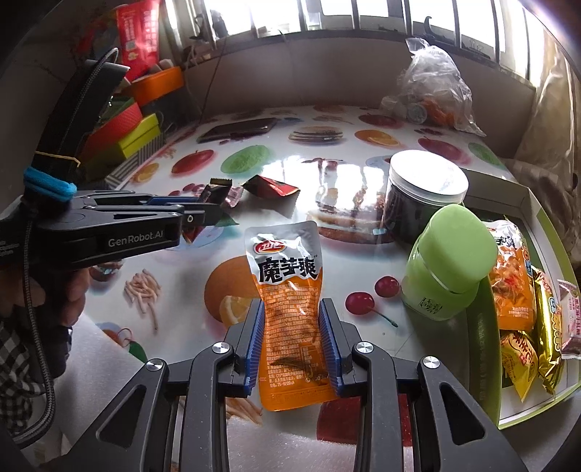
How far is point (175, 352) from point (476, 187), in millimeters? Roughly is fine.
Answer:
Looks like 331 mm.
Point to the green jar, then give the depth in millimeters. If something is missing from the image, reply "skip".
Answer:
(449, 269), 92 mm
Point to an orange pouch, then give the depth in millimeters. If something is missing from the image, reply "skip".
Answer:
(289, 309), 126 mm
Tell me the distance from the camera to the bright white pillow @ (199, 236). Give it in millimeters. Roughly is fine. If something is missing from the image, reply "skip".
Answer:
skip
